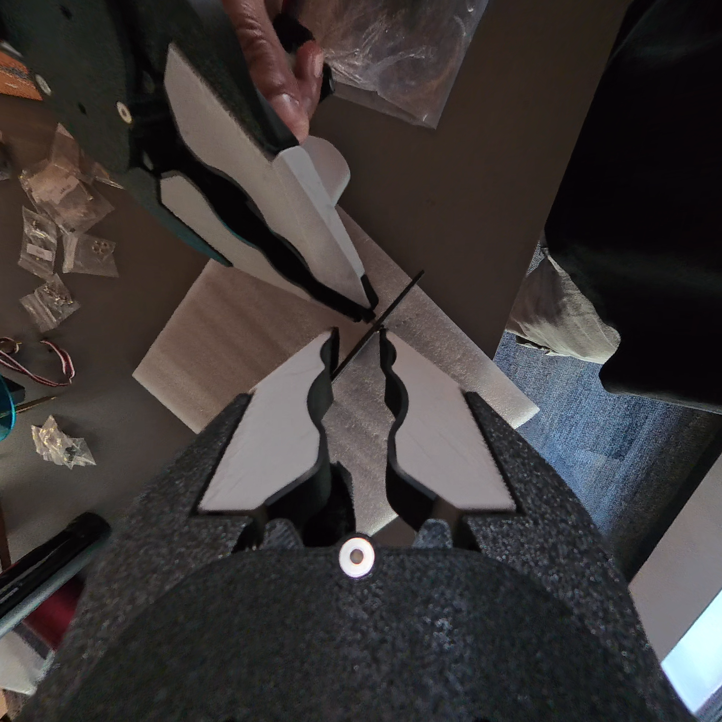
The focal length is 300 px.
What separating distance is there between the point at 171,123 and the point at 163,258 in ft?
0.680

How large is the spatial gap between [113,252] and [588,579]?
1.330 ft

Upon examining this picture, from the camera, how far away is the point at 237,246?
0.433 ft

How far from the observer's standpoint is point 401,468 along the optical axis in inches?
2.80

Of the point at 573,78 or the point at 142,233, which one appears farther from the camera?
the point at 142,233

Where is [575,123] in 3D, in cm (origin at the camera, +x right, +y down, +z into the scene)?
(15.1, -16.8, 21.4)

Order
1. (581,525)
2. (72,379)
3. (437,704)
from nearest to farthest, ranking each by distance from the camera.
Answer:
(437,704) < (581,525) < (72,379)

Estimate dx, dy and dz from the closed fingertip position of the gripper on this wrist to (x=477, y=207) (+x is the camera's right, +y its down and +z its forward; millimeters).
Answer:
(91, -106, 86)

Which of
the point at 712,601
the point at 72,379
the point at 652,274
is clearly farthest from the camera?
the point at 712,601

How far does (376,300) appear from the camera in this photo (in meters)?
0.135

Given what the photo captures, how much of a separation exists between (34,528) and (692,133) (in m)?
0.837

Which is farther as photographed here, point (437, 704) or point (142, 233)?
point (142, 233)

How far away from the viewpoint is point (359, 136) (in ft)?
0.781

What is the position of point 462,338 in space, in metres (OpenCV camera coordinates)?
(0.089, -0.020, 0.265)

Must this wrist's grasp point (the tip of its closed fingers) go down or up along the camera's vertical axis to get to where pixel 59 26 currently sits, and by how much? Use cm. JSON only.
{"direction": "up", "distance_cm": 9.2}

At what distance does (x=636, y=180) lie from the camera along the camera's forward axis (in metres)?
0.248

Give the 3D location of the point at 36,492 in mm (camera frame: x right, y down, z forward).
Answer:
(-451, 183, 421)

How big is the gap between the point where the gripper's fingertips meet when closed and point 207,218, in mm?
84

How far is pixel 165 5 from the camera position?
0.083m

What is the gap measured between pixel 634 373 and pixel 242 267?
42.1 cm

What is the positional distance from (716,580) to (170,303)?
190.4cm

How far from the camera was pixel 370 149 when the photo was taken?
0.784 feet

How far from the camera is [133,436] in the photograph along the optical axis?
36.2 centimetres

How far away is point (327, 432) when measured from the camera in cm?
31.2

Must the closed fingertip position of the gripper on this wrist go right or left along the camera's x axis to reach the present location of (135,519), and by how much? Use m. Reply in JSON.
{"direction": "left", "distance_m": 0.045}

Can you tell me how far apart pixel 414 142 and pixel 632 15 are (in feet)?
0.571

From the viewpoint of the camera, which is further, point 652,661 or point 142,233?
point 142,233
